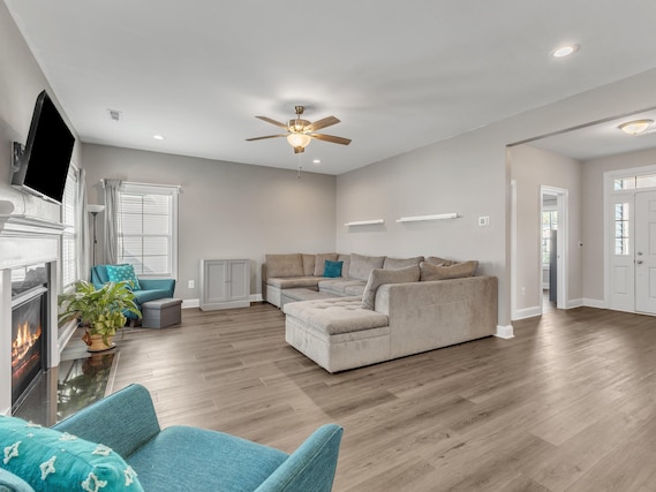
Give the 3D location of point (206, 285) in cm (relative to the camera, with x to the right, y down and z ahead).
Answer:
(-209, 68, 568)

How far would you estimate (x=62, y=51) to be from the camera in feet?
8.86

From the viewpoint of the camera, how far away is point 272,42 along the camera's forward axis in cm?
255

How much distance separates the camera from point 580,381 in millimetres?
2749

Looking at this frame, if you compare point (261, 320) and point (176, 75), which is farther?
point (261, 320)

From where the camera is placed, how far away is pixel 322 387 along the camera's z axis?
8.83 feet

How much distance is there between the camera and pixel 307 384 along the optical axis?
9.04ft

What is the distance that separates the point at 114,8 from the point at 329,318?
2.80 m

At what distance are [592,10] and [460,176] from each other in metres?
2.56

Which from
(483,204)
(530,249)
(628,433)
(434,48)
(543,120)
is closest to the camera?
(628,433)

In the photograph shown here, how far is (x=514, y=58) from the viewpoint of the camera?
2.74m

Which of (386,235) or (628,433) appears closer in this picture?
(628,433)

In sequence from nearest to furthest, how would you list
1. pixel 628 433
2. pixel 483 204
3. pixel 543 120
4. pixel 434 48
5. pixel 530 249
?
pixel 628 433 → pixel 434 48 → pixel 543 120 → pixel 483 204 → pixel 530 249

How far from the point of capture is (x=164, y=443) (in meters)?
1.23

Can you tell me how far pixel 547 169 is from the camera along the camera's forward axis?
547 centimetres

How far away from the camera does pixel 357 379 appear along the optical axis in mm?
2848

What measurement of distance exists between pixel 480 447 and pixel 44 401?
3029mm

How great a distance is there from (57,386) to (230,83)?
3.06 meters

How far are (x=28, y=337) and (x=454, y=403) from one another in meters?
3.35

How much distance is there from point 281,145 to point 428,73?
9.00ft

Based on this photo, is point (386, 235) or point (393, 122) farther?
point (386, 235)

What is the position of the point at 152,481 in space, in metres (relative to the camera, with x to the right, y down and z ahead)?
(-0.55, 0.74, 1.04)

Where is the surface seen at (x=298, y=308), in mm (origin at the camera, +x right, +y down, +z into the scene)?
(-313, 658, 3461)
